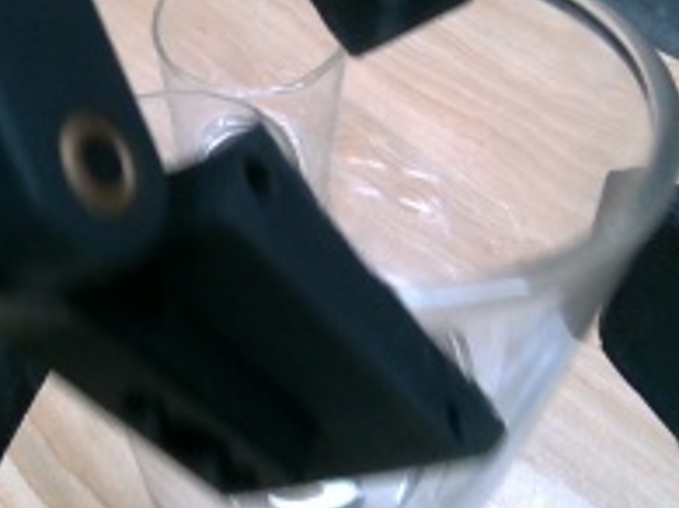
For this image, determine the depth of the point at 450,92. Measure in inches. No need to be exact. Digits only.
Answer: 5
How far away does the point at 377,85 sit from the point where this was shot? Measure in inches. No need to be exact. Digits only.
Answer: 5
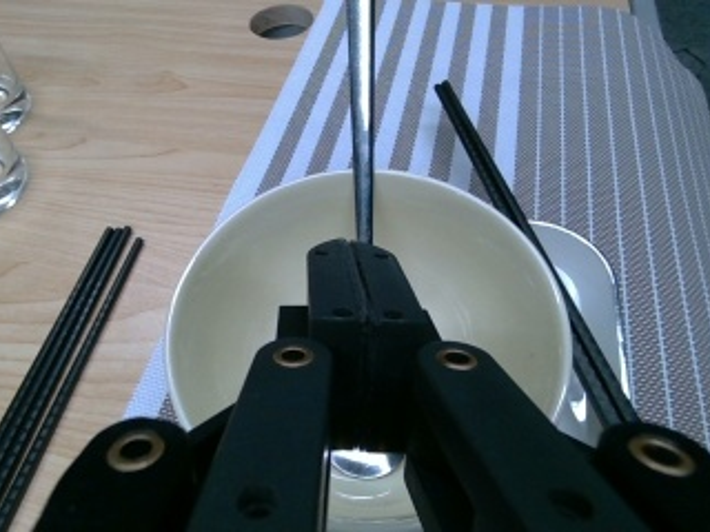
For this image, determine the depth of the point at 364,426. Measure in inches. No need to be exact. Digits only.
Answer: 3
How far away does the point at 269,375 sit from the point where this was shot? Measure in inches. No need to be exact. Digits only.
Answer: 3
